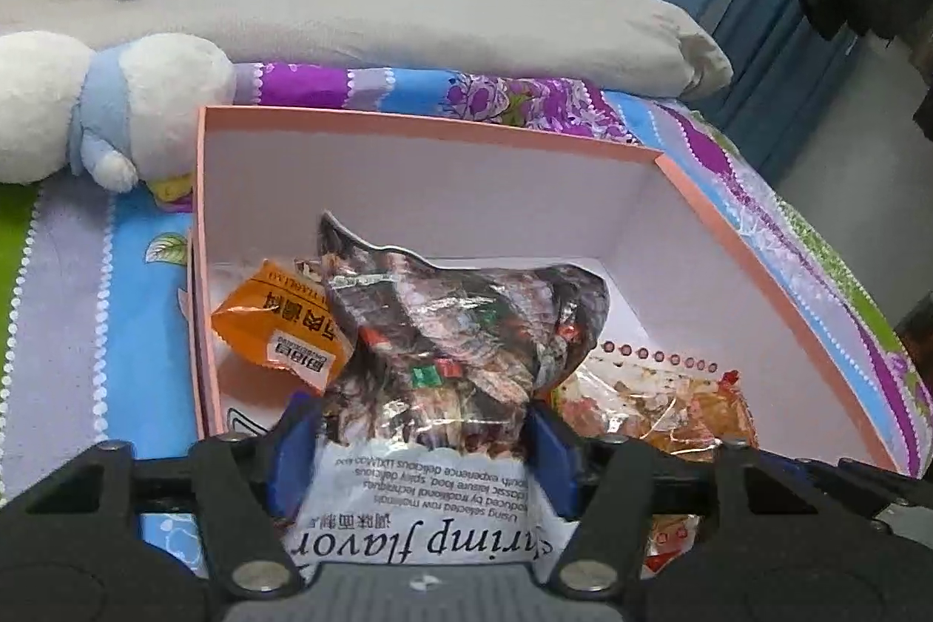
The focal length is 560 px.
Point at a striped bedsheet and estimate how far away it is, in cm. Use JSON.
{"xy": [21, 299], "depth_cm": 26.8}
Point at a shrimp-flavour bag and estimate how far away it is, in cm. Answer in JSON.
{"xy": [450, 366], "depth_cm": 14.3}
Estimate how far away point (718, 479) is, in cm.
8.1
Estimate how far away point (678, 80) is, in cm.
87.8
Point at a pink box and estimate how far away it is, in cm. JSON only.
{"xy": [428, 126], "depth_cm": 30.6}
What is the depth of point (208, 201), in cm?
28.9
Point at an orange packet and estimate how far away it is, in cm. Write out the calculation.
Pixel: (280, 329)
Opposite edges: (262, 366), (310, 282)
Size in the image = sqrt((310 - 262)^2 + (366 - 282)^2) = 97 px
Actual size ≈ 5.0 cm
Depth = focal length * actual size / size in the image = 560 * 5.0 / 97 = 28.9 cm
